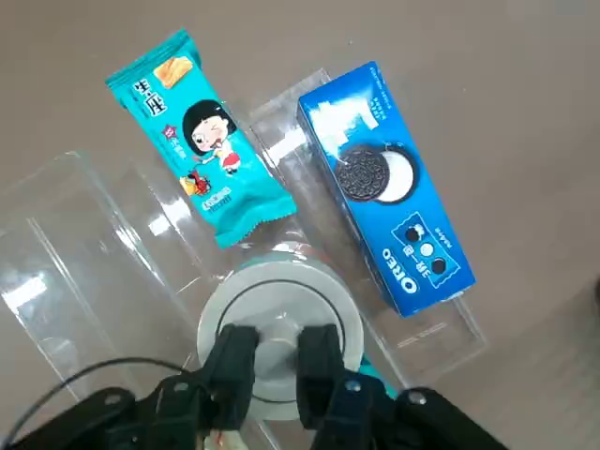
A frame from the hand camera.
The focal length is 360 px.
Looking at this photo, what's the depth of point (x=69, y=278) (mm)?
about 334 mm
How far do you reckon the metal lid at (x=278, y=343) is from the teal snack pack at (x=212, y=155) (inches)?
about 4.6 in
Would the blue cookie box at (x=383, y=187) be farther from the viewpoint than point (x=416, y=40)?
no
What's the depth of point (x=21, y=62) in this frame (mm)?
about 319 mm
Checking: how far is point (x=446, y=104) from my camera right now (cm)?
about 33.7 cm
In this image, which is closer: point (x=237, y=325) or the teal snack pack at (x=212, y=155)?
point (x=237, y=325)
